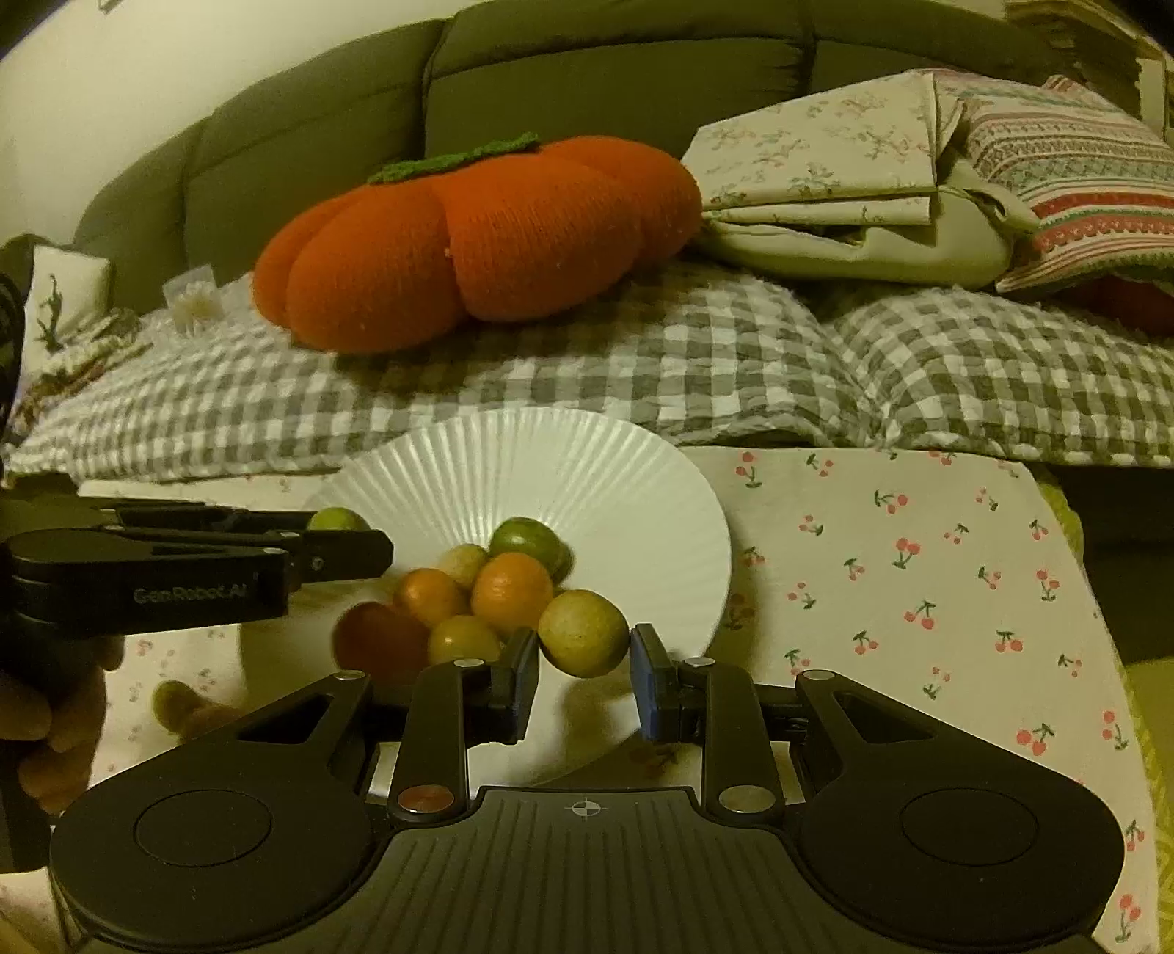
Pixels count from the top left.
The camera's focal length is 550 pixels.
Q: If this photo were turned upside down, would the fruit near column 580, row 627 show up to the right or left of the red tomato near column 381, row 641? Format: JSON
A: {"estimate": "left"}
Q: If the robot must push one through a tight opening, which is the riskier choice, the orange pumpkin cushion near column 519, row 236 or the fruit near column 580, row 627? Format: JSON
A: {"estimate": "the orange pumpkin cushion"}
Q: Suppose the camera faces due south. Is the red tomato near column 381, row 641 on the west or east side of the fruit near column 580, row 627? Format: JSON
A: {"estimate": "east"}
